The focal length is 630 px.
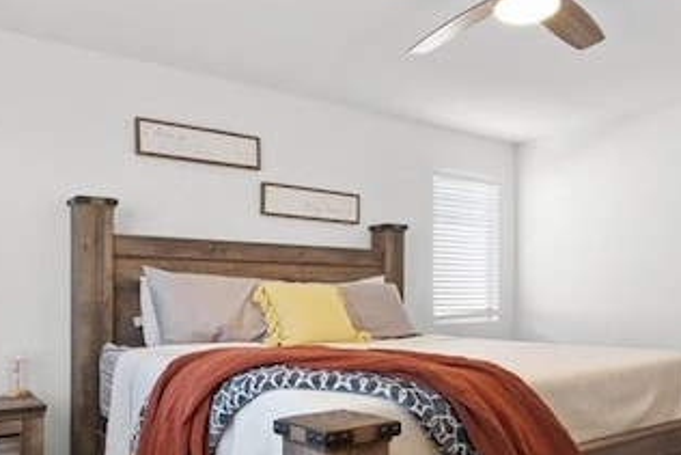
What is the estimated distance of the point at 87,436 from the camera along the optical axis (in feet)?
9.95

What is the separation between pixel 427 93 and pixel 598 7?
1.35m

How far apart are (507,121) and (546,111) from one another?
1.10 ft

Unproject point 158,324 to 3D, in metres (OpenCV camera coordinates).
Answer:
(-0.88, 0.48, 3.05)

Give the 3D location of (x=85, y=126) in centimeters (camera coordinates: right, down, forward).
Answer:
(-132, -51, 338)

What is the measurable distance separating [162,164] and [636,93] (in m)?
2.96

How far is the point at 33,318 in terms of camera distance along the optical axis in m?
3.11

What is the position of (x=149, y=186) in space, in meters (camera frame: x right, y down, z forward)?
(-1.05, -0.21, 3.54)

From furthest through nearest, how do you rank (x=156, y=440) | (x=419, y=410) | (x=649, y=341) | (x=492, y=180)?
(x=492, y=180) → (x=649, y=341) → (x=156, y=440) → (x=419, y=410)

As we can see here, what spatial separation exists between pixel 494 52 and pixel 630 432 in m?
2.16

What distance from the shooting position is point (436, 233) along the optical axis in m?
4.86

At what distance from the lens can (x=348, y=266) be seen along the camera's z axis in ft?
13.6

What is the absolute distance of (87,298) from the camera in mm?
3141

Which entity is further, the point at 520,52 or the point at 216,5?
the point at 520,52

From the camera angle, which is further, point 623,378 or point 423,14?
point 423,14

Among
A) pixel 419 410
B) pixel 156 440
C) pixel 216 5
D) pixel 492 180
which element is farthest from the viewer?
pixel 492 180

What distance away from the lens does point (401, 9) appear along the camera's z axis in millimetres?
2970

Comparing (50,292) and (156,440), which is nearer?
(156,440)

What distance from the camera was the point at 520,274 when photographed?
5280mm

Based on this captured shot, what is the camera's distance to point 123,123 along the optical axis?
11.5 ft

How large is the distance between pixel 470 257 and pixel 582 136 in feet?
4.06

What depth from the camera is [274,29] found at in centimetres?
319

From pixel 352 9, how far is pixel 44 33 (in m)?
1.52
